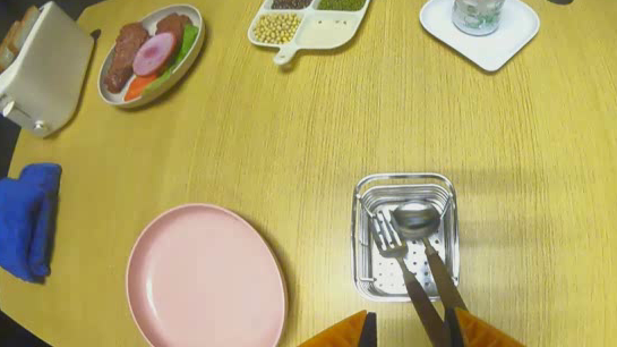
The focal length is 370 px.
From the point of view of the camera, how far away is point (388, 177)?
13.96 inches

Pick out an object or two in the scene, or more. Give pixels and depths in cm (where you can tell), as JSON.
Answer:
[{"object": "pink plate", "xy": [205, 290], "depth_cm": 37.5}, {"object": "bench", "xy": [563, 124], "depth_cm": 32.1}, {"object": "wire holder", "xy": [406, 237]}]

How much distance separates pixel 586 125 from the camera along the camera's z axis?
31.1 cm

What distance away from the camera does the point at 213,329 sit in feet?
1.167

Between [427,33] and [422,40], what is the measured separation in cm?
1.5

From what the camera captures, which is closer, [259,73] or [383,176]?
[383,176]

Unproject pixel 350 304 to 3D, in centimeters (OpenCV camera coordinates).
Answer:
(3.3, 14.2, 32.6)

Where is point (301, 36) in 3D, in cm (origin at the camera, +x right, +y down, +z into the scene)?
(-1.8, -20.2, 44.9)

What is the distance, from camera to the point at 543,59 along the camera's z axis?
1.166 feet

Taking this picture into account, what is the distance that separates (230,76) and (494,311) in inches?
17.53

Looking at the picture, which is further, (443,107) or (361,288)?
(443,107)

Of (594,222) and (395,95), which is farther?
(395,95)

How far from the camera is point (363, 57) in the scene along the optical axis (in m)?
0.428

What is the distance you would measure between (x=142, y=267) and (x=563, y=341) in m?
0.456

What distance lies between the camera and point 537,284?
273 millimetres

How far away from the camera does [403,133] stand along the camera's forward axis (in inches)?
14.86

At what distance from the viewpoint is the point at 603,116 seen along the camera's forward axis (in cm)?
30.7

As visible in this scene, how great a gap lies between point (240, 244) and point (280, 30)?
31.4 cm
